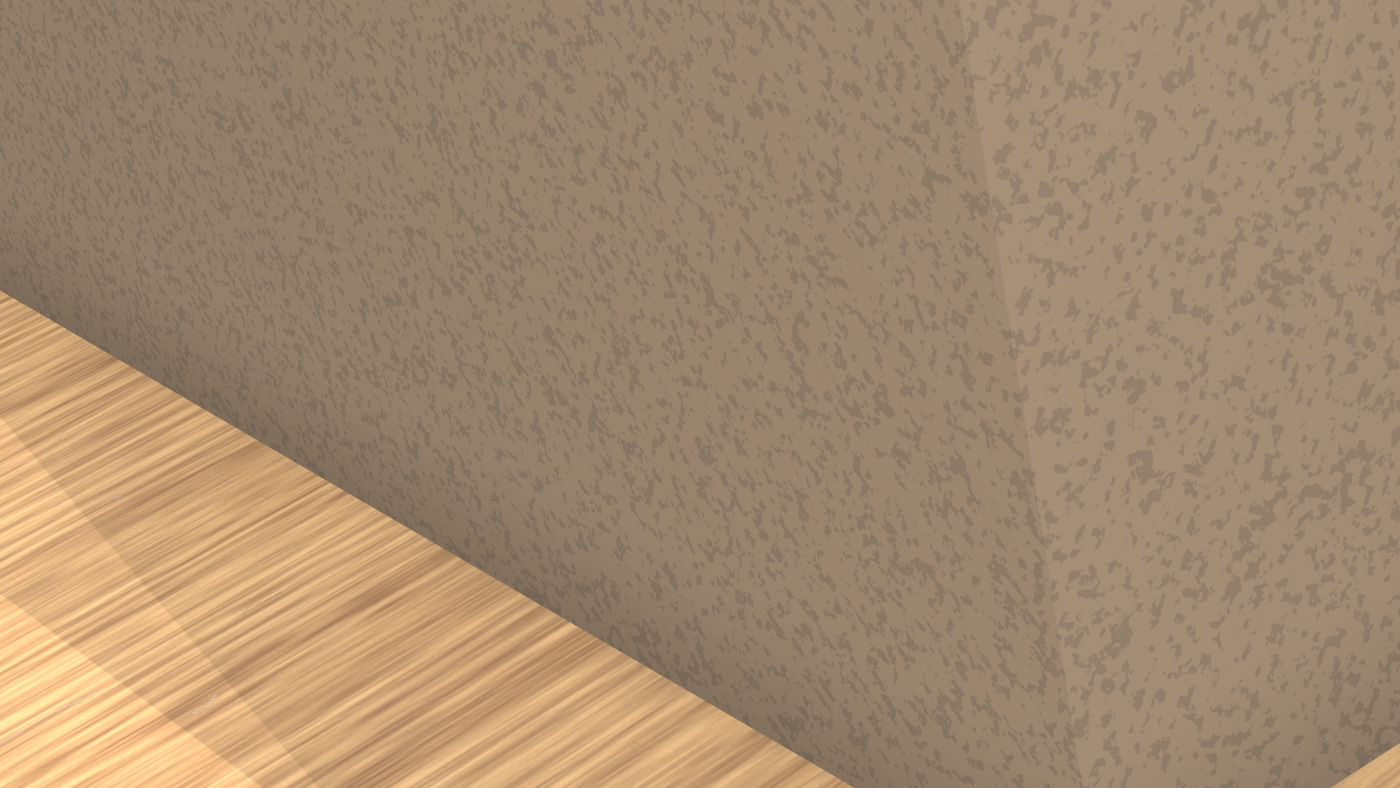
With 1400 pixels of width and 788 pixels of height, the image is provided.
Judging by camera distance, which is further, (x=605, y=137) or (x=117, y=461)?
(x=117, y=461)

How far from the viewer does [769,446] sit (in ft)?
2.036

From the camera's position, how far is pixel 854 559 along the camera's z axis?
0.612m

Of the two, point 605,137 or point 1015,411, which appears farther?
point 605,137

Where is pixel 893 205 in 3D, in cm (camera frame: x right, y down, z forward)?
(3.1, -3.1, 55.4)

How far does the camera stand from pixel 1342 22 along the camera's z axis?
567mm

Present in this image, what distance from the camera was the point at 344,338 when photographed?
0.758m

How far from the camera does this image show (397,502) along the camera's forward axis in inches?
30.39

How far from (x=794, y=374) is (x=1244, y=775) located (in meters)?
0.107

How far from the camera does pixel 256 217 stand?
30.31 inches

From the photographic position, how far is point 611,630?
70.8 cm

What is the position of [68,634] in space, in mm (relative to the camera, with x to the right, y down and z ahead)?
(-141, 54, 762)

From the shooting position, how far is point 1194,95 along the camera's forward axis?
55.1 cm

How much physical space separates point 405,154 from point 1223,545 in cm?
20.0

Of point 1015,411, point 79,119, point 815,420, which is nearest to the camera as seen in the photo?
point 1015,411

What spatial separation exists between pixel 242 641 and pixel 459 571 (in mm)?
50

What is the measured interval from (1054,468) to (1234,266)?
47 mm

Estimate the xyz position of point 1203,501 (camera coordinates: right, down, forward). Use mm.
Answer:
(86, 18, 579)

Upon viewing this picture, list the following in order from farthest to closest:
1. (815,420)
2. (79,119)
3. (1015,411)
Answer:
(79,119) > (815,420) > (1015,411)

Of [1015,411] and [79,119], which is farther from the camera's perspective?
[79,119]

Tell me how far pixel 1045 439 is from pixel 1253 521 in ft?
0.181

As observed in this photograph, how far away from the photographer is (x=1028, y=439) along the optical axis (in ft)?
1.805

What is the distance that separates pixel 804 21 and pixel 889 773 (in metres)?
0.156
